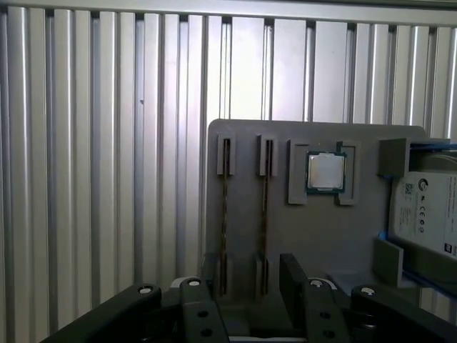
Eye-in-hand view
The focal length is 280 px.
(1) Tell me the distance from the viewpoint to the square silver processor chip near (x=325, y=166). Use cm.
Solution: 25.0 cm
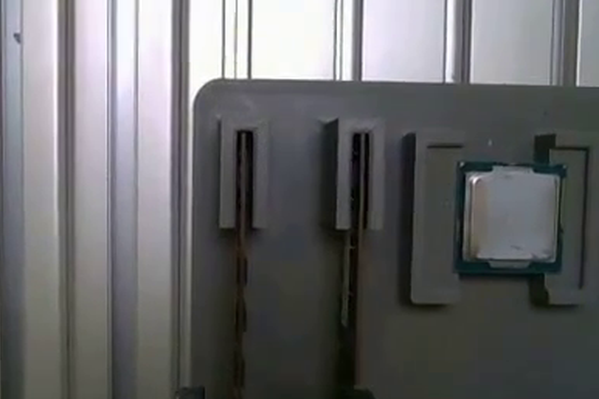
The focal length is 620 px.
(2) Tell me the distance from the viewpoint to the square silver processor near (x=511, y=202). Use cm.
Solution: 20.1 cm
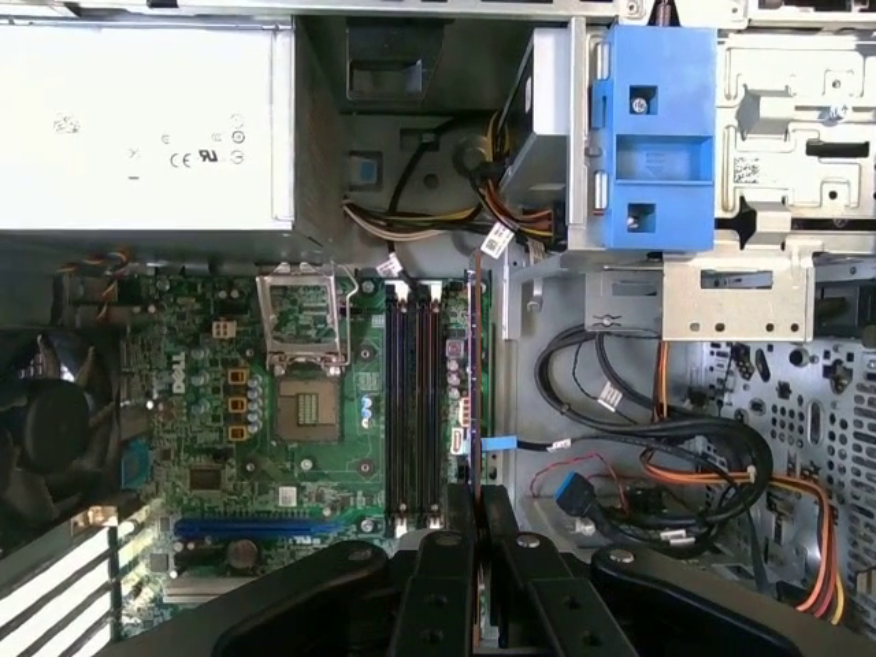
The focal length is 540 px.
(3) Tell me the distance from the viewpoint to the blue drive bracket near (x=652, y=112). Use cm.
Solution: 20.1 cm
